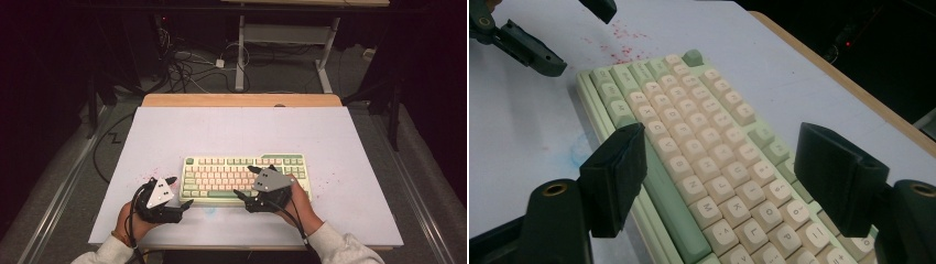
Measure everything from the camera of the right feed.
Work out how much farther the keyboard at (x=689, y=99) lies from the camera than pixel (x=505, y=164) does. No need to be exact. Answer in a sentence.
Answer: That's about 0.06 m.
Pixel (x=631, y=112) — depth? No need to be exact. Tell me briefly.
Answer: Looks like 0.20 m.
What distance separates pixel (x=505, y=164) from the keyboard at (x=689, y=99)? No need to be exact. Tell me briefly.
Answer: Roughly 0.15 m.
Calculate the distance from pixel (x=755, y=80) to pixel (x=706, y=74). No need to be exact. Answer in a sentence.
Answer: I'd say 0.12 m.
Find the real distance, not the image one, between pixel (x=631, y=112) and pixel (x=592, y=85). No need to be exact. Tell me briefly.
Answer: Just about 0.05 m.
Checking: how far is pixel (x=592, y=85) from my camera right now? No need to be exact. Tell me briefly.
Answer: About 0.22 m.
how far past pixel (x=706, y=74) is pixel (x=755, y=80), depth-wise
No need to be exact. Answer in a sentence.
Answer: The gap is 0.09 m.
